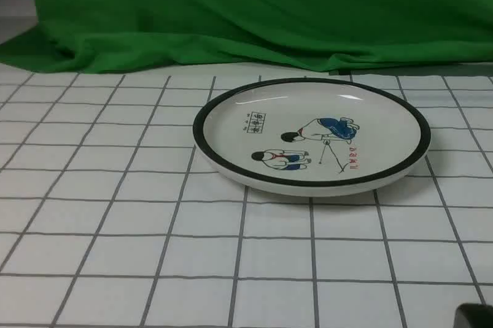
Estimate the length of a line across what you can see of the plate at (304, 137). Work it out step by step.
Real size ≈ 18.3 cm
Edges: (194, 137), (430, 137)
Size in the image = 430 - 194 = 236 px
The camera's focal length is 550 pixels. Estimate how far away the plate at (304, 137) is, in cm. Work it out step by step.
Depth = focal length × real size / size in the image = 550 × 18.3 / 236 = 42.6 cm
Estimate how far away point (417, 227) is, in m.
0.374
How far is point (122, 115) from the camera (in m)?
0.506
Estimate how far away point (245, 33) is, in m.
0.605
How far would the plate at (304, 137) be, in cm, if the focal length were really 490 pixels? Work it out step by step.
Depth = focal length × real size / size in the image = 490 × 18.3 / 236 = 38.0 cm
